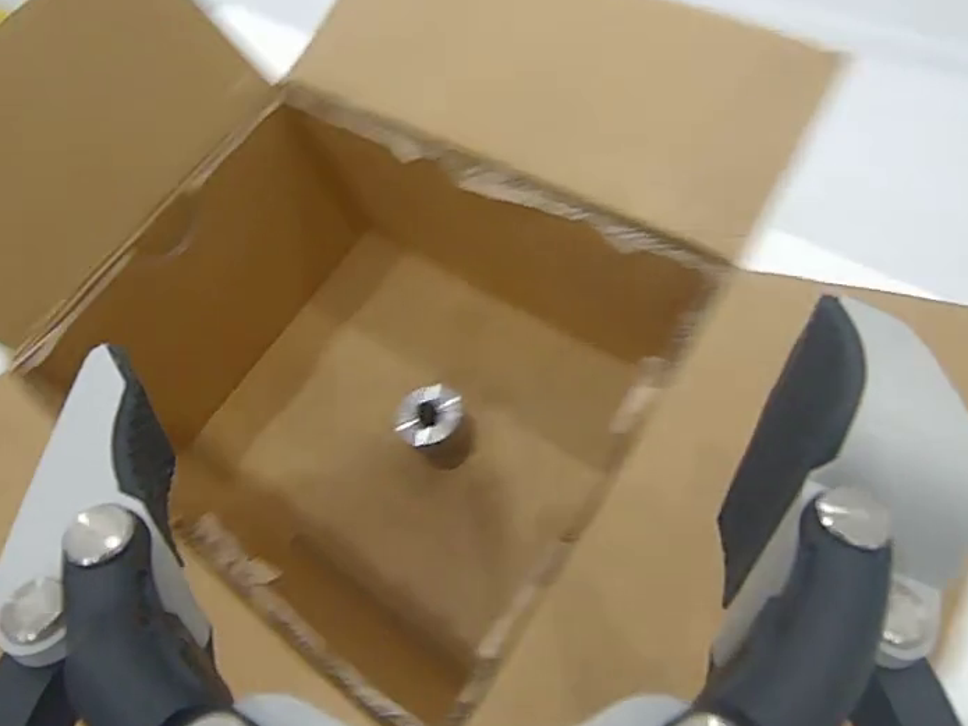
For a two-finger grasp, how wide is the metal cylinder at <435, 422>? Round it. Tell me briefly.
Looks like 2 in.
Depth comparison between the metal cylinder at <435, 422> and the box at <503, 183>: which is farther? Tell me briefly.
The metal cylinder.
